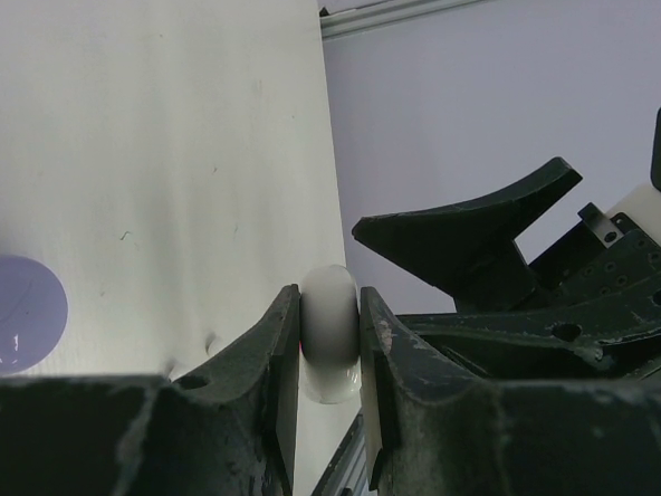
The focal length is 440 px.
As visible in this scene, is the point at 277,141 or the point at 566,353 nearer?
the point at 566,353

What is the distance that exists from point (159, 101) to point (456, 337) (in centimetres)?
26.2

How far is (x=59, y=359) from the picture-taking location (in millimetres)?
216

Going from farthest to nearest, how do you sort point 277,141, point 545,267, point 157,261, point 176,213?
point 277,141 → point 176,213 → point 157,261 → point 545,267

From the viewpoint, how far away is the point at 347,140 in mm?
796

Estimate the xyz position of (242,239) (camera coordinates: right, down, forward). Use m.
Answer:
(-0.082, -0.008, 0.407)

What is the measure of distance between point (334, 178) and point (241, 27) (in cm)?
31.8

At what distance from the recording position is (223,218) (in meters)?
0.377

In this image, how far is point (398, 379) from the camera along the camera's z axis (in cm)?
7.4

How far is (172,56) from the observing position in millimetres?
327

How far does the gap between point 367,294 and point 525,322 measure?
0.068 metres

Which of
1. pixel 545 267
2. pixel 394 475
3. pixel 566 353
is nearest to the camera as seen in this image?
pixel 394 475

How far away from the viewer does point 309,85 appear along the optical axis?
64.5 centimetres

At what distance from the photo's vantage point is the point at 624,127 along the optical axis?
2.158ft

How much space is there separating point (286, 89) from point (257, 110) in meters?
0.105

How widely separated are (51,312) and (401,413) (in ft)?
0.612

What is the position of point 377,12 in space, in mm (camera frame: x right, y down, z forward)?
(84, -417, 758)

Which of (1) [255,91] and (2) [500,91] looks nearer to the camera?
(1) [255,91]

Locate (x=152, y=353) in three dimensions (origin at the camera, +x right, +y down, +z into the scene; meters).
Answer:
(-0.113, 0.067, 0.279)

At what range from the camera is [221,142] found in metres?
0.385

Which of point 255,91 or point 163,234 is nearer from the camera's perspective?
point 163,234

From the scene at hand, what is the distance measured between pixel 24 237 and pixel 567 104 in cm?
74.5

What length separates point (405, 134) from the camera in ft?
2.507
